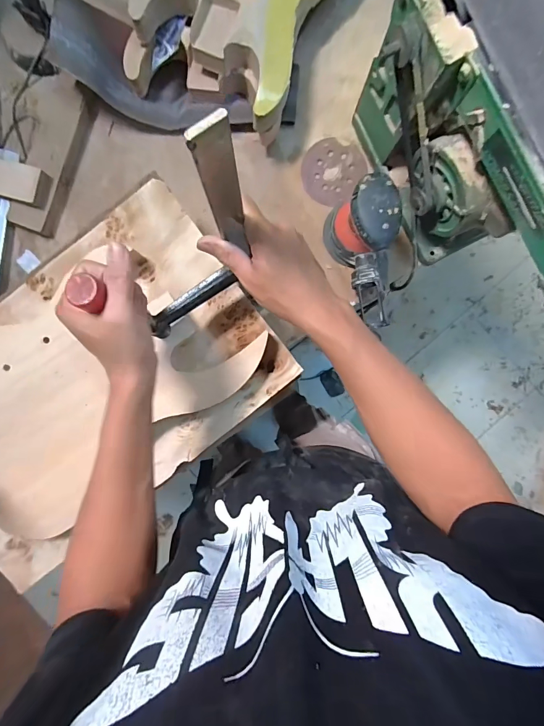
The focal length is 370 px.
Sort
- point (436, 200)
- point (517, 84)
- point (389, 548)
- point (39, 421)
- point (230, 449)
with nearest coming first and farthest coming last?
1. point (389, 548)
2. point (517, 84)
3. point (39, 421)
4. point (436, 200)
5. point (230, 449)

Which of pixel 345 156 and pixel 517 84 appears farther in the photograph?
pixel 345 156

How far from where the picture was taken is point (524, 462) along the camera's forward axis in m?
1.43

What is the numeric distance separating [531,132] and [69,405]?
64.6 centimetres

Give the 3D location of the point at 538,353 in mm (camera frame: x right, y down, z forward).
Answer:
(1027, -37, 1411)

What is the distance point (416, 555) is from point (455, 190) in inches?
18.90

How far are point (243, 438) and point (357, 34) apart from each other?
43.70 inches

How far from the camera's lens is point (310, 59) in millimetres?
660

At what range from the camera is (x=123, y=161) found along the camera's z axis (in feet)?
2.21

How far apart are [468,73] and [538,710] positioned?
1.814 feet

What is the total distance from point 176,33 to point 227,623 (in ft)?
2.62

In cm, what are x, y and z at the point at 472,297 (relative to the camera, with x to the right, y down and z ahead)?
(74.4, -24.4, 136.1)

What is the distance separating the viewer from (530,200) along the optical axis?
1.398 ft

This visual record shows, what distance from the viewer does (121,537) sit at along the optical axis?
33.9 cm

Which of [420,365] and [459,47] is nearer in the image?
[459,47]

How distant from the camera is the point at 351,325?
357mm

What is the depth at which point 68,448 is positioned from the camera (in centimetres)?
49.6

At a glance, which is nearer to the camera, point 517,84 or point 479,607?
point 479,607

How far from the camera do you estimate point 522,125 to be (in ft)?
1.32

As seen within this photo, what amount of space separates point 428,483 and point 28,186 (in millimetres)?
751

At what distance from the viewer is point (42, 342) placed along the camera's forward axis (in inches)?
19.42

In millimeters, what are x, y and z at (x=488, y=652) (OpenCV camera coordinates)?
(109, 146, 185)

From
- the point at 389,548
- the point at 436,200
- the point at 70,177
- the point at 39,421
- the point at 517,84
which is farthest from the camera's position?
the point at 70,177
